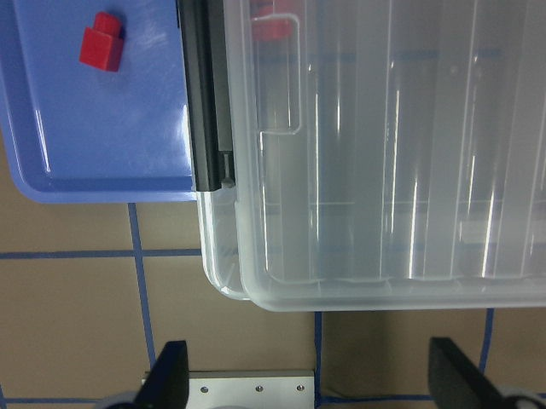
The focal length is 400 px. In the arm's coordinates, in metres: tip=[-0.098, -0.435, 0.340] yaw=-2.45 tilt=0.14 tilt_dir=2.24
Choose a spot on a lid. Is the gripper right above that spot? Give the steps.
Lid: at (94, 135)
Spot straight below the gripper: (287, 183)
Error right in the picture: about -0.234 m
Error up in the picture: about 0.064 m
Picture right, in the arm's axes = (cos(yaw), sin(yaw)) = (cos(-2.45), sin(-2.45)) = (-0.770, -0.638)
Picture up, in the arm's axes = (-sin(yaw), cos(yaw)) = (0.638, -0.770)
Move = error right * picture right + error up * picture up = -0.234 * (-0.770, -0.638) + 0.064 * (0.638, -0.770) = (0.221, 0.100) m
Target = tip + move = (-0.098, -0.435) + (0.221, 0.100) = (0.123, -0.335) m
Length of the move = sqrt(0.221^2 + 0.100^2) = 0.243 m
Lined up (within 0.02 m)? 0.243 >= 0.02, so no
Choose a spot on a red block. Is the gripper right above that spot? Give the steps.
Red block: at (101, 44)
Spot straight below the gripper: (287, 183)
Error right in the picture: about -0.198 m
Error up in the picture: about 0.162 m
Picture right, in the arm's axes = (cos(yaw), sin(yaw)) = (cos(-2.45), sin(-2.45)) = (-0.770, -0.638)
Picture up, in the arm's axes = (-sin(yaw), cos(yaw)) = (0.638, -0.770)
Move = error right * picture right + error up * picture up = -0.198 * (-0.770, -0.638) + 0.162 * (0.638, -0.770) = (0.256, 0.002) m
Target = tip + move = (-0.098, -0.435) + (0.256, 0.002) = (0.158, -0.433) m
Length of the move = sqrt(0.256^2 + 0.002^2) = 0.256 m
Lined up (within 0.02 m)? 0.256 >= 0.02, so no
